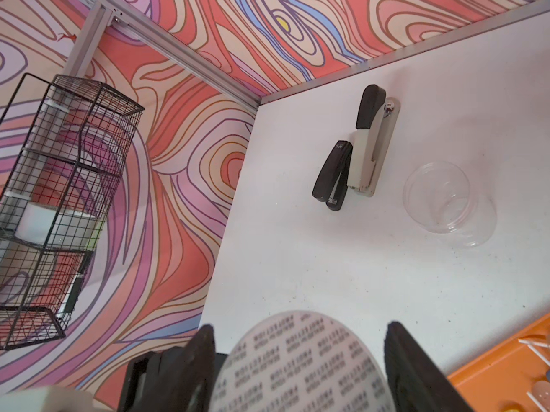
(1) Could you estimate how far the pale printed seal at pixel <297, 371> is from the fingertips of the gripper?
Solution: approx 1.8 centimetres
